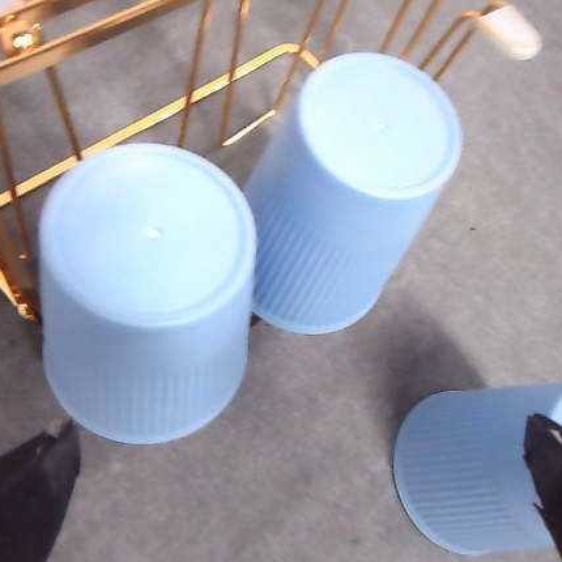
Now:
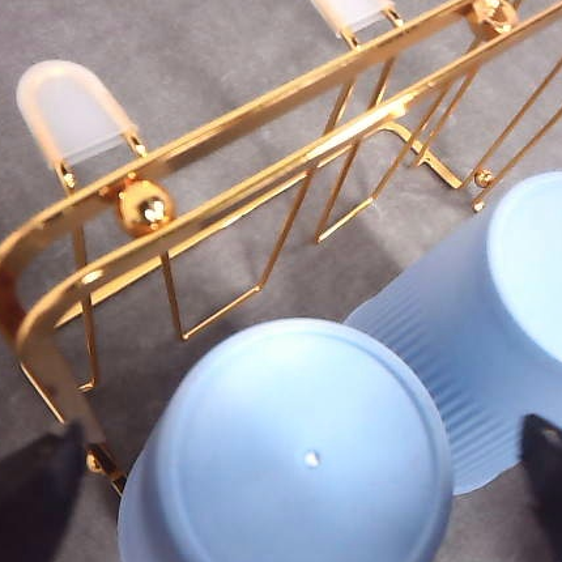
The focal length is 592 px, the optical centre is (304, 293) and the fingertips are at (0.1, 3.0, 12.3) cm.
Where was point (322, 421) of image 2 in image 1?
[164, 210]
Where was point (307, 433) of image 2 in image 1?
[152, 217]
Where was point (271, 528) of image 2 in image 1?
[122, 270]
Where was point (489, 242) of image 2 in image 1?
[301, 102]
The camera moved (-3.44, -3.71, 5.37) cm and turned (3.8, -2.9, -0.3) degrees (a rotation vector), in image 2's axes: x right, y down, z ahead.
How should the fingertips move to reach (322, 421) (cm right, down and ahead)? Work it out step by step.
In image 1: (164, 210)
Lens distortion: small
Corrected for the turn = (164, 210) rotated by (-3.8, 2.9, 0.3) degrees = (196, 250)
Parallax in y = 250 − 421 = -171 px
Pixels from centre = 250 − 293 = -43 px
Depth = (focal length × move down − pixels from centre × move ahead) ÷ parallax = (592 × (-3.71) − (-43) × 5.37) ÷ (-171) = (-2196.32 − (-230.91)) ÷ (-171) = -1965.41 ÷ (-171) = 11.5 cm
Right of the camera = (x − centre x) × depth ÷ focal length = (322 − 304) × 11.5 ÷ 592 = 0.3 cm
Down from the camera = (y − centre y) × depth ÷ focal length = (421 − 293) × 11.5 ÷ 592 = 2.5 cm
From the fingertips = (right, down, depth) − fingertips = (0.3, 2.5, 11.5) − (0.1, 3.0, 12.3) = (0.2, -0.5, -0.8) cm
Between the fingers? yes
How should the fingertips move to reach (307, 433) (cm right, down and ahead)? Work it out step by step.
In image 1: (152, 217)
Lens distortion: small
Corrected for the turn = (152, 217) rotated by (-3.8, 2.9, 0.3) degrees = (185, 257)
Parallax in y = 257 − 433 = -176 px
Pixels from centre = 257 − 293 = -36 px
Depth = (focal length × move down − pixels from centre × move ahead) ÷ parallax = (592 × (-3.71) − (-36) × 5.37) ÷ (-176) = (-2196.32 − (-193.32)) ÷ (-176) = -2003 ÷ (-176) = 11.4 cm
Right of the camera = (x − centre x) × depth ÷ focal length = (307 − 304) × 11.4 ÷ 592 = 0.1 cm
Down from the camera = (y − centre y) × depth ÷ focal length = (433 − 293) × 11.4 ÷ 592 = 2.7 cm
From the fingertips = (right, down, depth) − fingertips = (0.1, 2.7, 11.4) − (0.1, 3.0, 12.3) = (0.0, -0.3, -0.9) cm
Between the fingers? yes
